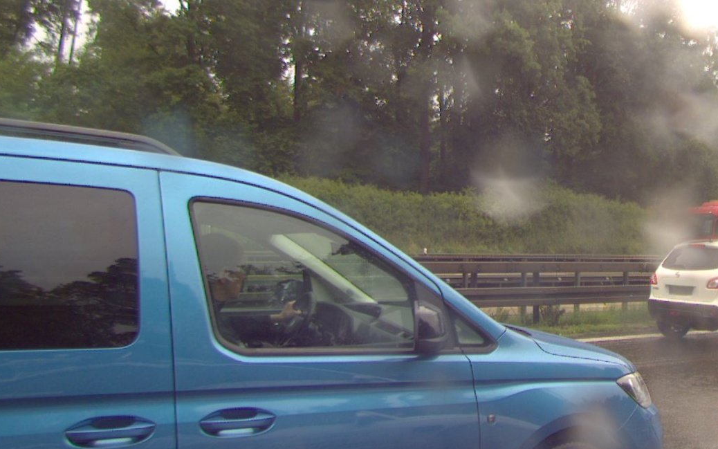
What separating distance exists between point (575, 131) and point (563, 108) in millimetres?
1900

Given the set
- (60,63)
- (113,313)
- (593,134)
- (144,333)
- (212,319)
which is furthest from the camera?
(593,134)

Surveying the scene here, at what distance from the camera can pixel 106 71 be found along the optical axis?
132ft

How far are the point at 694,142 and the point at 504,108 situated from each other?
2008 centimetres

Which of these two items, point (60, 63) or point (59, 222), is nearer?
point (59, 222)

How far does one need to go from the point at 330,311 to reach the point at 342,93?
4599cm

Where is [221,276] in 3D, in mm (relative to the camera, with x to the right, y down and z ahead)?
(-446, 168, 2421)

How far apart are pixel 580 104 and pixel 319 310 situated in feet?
167

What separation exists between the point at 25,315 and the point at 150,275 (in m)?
0.41

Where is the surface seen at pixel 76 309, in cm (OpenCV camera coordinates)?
(-83, 25, 223)

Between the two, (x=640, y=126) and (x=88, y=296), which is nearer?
(x=88, y=296)

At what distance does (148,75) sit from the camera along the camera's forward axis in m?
40.6

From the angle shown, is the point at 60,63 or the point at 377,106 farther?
the point at 377,106

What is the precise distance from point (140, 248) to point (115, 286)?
0.15 m

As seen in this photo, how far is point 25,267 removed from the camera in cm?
222

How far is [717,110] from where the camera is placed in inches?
2526

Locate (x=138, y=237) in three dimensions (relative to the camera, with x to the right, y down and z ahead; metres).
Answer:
(-0.70, 0.04, 2.40)

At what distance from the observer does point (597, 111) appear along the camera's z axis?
58797mm

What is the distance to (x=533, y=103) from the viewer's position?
1949 inches

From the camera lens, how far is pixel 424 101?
49.8 meters

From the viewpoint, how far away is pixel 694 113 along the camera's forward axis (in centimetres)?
5773

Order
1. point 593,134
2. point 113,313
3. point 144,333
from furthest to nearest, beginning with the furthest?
point 593,134 > point 144,333 > point 113,313

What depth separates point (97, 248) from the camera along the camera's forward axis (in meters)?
2.32
